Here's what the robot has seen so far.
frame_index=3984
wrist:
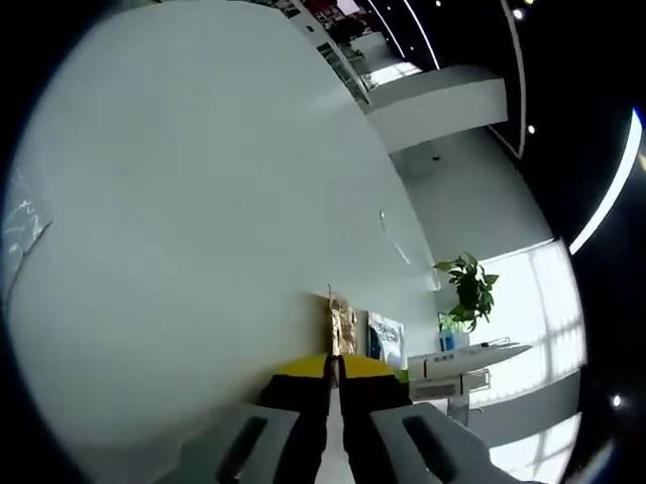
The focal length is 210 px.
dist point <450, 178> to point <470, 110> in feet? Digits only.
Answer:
3.6
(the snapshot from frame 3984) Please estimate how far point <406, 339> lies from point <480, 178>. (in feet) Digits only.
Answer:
10.1
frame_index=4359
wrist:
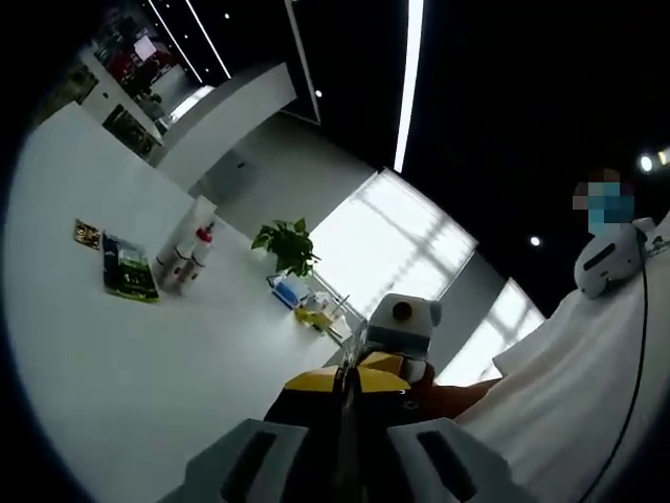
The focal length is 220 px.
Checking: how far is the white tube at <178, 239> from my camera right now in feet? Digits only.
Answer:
1.0
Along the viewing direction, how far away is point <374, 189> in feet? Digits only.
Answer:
9.5
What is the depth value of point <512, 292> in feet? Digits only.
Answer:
8.1
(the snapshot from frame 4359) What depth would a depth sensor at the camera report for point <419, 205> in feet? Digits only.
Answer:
9.2
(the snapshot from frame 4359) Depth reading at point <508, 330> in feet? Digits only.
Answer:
7.8
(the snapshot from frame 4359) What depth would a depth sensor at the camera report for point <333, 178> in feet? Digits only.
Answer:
9.5
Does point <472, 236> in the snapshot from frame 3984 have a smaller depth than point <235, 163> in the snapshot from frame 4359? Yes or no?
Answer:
Yes.
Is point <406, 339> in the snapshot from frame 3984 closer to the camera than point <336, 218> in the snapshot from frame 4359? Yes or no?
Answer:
Yes.
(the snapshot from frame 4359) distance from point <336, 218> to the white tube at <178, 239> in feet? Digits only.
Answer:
8.5
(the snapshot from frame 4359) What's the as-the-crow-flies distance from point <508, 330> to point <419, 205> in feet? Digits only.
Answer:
7.2
